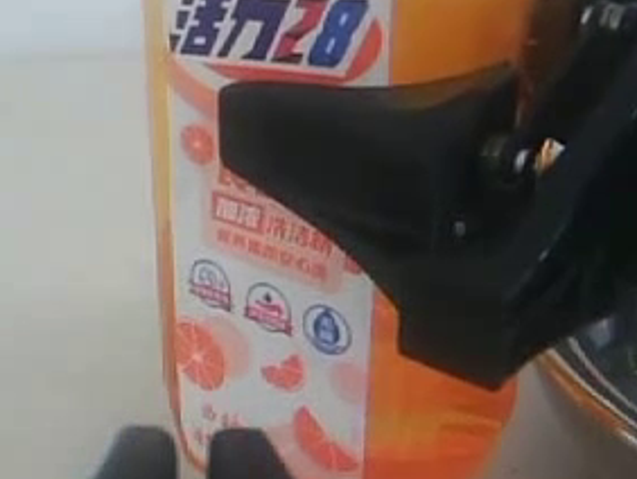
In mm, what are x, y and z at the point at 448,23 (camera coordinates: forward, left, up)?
(225, -25, 43)

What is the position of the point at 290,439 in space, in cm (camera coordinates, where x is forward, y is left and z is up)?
(29.0, 0.7, -5.2)

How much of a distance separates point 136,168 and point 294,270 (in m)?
0.303

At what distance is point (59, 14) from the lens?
653 mm

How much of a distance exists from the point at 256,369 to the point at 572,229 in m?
0.113

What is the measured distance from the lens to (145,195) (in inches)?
20.80

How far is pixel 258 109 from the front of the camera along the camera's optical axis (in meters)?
0.226

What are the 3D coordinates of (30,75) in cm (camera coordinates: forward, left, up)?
(65.0, 17.1, 9.8)

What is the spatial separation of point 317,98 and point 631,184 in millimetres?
60

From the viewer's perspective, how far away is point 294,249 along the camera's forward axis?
263 mm

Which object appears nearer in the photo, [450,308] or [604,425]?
[450,308]

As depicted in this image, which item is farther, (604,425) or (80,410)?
(80,410)

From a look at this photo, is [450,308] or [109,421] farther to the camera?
[109,421]

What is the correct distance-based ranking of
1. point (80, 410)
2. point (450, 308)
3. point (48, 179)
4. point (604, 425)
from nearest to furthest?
point (450, 308) → point (604, 425) → point (80, 410) → point (48, 179)

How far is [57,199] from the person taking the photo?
0.523 meters

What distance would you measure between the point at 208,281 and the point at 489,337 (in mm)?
104

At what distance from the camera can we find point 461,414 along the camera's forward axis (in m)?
0.287

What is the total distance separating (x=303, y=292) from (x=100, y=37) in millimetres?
439

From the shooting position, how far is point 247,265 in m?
0.273

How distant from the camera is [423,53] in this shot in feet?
0.743

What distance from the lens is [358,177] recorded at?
0.212 m

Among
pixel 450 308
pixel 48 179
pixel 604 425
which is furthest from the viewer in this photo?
pixel 48 179
